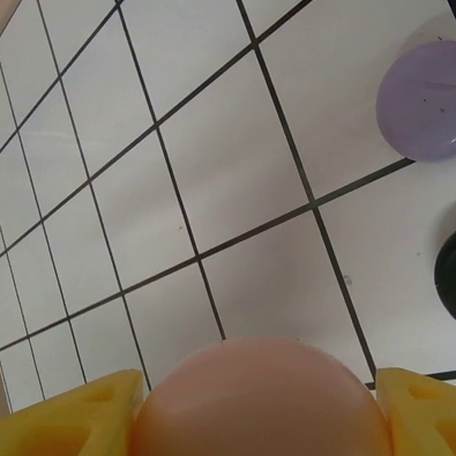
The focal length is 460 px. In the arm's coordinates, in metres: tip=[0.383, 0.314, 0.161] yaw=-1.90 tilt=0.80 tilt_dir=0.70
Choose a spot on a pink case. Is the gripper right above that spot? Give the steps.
Pink case: pixel (262, 419)
Spot straight below the gripper: (261, 397)
Error right in the image ≈ 0.011 m
Error up in the image ≈ 0.004 m
Image right, in the arm's axes = (cos(yaw), sin(yaw)) = (cos(-1.90), sin(-1.90)) = (-0.323, -0.946)
Image up, in the arm's axes = (-sin(yaw), cos(yaw)) = (0.946, -0.323)
Move = error right · image right + error up · image up = 0.011 · (-0.323, -0.946) + 0.004 · (0.946, -0.323) = (0.000, -0.012) m
Goal = tip + move = (0.383, 0.314) + (0.000, -0.012) = (0.383, 0.302) m
Distance to move = √(0.000² + (-0.012)²) = 0.012 m
Lined up (within 0.02 m)? 0.012 < 0.02, so yes
